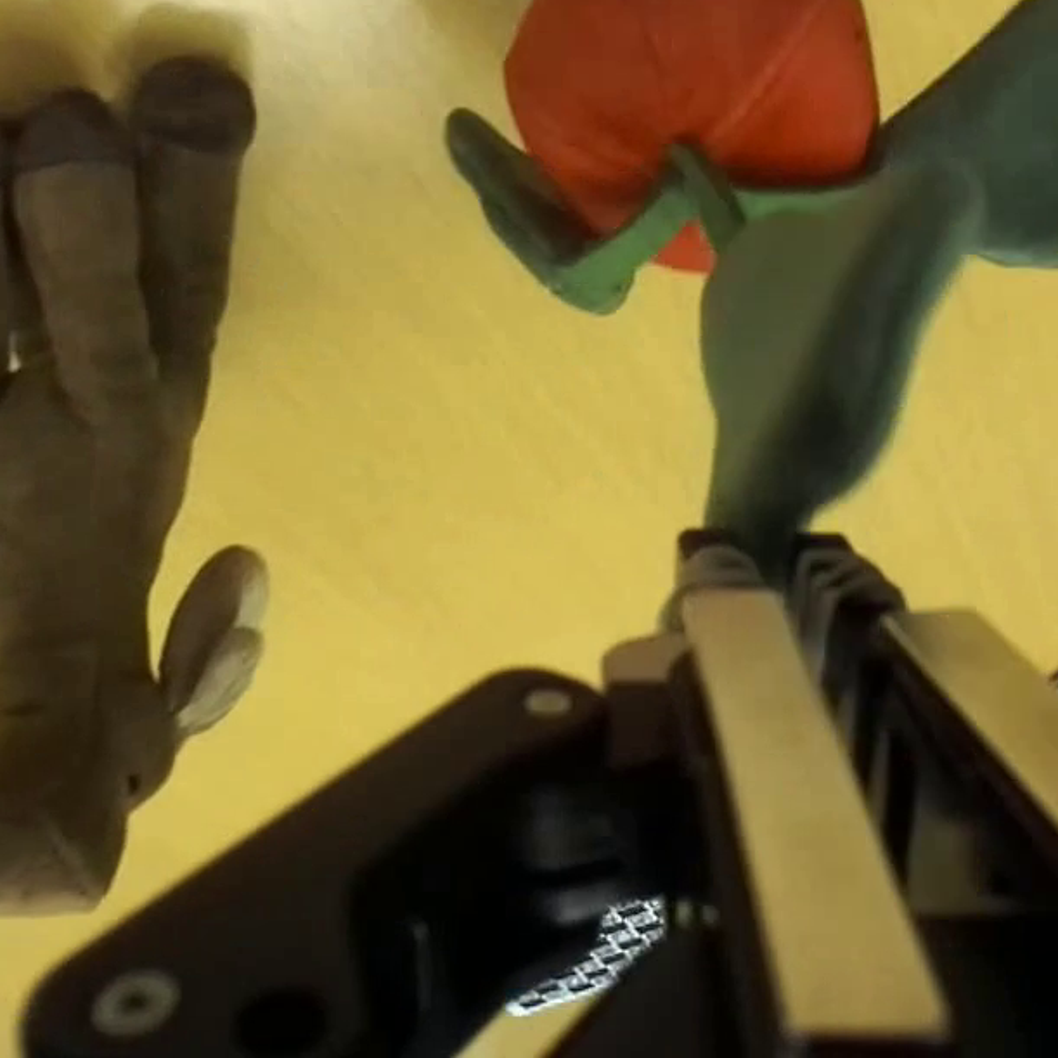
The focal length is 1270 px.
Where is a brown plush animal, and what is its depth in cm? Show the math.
Location: (52, 215)
Edge pixels: (46, 101), (108, 885)
Size in the image = √((108 - 46)² + (885 - 101)²) = 786 px
Actual size ≈ 18.5 cm
Depth = focal length · actual size / size in the image = 1270 · 18.5 / 786 = 29.9 cm
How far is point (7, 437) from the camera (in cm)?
31.3
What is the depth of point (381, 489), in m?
0.484
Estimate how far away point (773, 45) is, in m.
0.210
